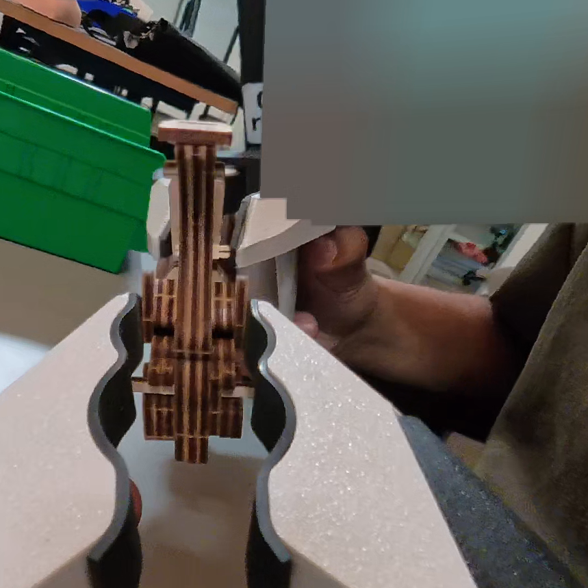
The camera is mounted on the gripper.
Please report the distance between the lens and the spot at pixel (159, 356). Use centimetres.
Maybe 13.7 centimetres.
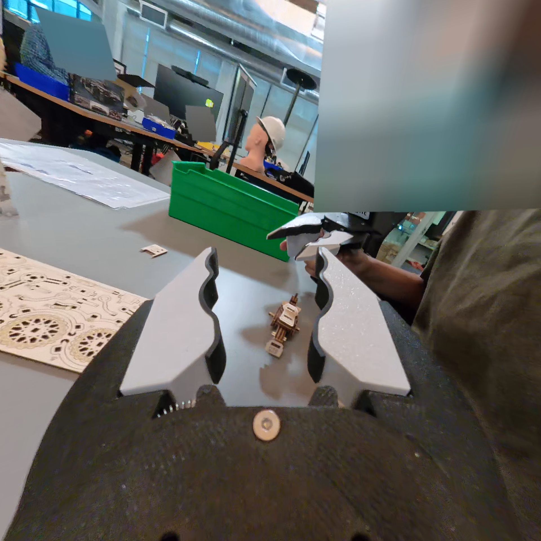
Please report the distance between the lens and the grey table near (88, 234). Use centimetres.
Maybe 29.0 centimetres.
